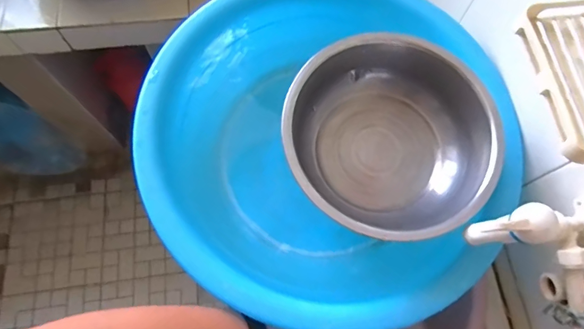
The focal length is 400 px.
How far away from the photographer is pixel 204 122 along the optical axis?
51.4cm

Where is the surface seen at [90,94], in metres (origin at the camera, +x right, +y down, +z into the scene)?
(-0.599, -0.210, 1.198)

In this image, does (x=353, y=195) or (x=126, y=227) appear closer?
(x=353, y=195)

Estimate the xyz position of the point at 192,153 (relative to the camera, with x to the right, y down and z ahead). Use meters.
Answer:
(-0.122, -0.015, 0.494)

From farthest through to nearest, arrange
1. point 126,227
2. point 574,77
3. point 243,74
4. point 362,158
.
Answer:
1. point 126,227
2. point 243,74
3. point 362,158
4. point 574,77

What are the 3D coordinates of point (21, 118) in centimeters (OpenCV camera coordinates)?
(-77.8, -13.6, 116.7)

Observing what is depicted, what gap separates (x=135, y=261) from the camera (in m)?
1.294

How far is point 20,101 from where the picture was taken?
1114 millimetres

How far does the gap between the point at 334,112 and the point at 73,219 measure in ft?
4.091

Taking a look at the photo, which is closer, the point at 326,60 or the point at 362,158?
the point at 326,60

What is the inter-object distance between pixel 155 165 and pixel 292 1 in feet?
0.897

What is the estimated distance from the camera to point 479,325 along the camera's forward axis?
522mm

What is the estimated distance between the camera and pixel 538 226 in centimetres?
31.3

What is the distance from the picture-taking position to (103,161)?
4.493 feet

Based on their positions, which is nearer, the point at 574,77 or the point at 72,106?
the point at 574,77

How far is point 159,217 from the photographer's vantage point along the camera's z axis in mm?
401

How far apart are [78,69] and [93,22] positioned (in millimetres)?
388

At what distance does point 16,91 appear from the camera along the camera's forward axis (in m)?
1.086

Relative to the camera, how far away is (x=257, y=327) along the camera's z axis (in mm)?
398

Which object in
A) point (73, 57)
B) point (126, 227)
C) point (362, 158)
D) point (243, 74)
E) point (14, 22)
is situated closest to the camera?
point (362, 158)

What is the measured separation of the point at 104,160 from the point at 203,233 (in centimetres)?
107.1

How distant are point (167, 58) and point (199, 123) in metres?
0.088

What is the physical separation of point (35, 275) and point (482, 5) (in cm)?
140.6
